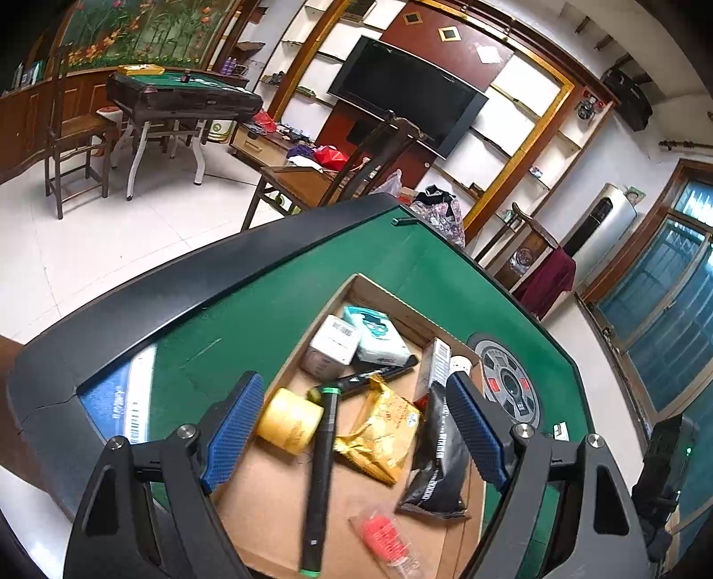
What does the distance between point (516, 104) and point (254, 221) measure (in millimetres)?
2231

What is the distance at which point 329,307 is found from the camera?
0.868ft

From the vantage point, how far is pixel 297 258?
1.143ft

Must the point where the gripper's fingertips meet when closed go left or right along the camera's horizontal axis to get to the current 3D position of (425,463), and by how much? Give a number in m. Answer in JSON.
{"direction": "right", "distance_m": 0.060}

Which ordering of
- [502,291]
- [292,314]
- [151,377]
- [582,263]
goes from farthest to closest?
[582,263]
[502,291]
[292,314]
[151,377]

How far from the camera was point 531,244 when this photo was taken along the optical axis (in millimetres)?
1198

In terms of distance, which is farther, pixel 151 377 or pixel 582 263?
pixel 582 263

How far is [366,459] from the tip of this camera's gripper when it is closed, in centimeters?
10.3

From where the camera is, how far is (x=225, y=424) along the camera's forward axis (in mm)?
74

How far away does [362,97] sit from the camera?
6.128ft

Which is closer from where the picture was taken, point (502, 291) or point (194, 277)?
point (194, 277)

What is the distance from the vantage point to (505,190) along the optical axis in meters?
1.83

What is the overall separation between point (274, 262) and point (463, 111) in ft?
7.08

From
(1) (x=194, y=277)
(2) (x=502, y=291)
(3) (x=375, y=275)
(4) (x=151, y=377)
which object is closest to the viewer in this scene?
(4) (x=151, y=377)

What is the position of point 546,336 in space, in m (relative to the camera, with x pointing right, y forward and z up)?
(0.600, 0.706, -0.115)

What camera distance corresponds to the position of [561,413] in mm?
441

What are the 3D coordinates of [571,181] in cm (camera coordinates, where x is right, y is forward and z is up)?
(171.6, 152.2, 94.1)

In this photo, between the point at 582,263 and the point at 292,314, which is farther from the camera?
the point at 582,263

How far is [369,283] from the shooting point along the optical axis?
32.0cm

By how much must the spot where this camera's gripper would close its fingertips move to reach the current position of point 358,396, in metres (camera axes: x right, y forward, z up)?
(0.003, 0.110, -0.054)

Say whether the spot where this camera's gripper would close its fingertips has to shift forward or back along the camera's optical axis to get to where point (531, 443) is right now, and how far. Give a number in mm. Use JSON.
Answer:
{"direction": "back", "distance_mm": 69}

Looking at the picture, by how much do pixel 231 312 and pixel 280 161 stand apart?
2.24 metres

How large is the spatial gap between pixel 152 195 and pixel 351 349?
1.82m

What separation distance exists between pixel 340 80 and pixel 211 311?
2.52m

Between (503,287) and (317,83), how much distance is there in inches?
100.46

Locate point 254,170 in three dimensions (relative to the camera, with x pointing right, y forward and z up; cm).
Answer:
(-91.6, 217.2, 117.5)

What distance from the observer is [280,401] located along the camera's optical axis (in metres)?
0.17
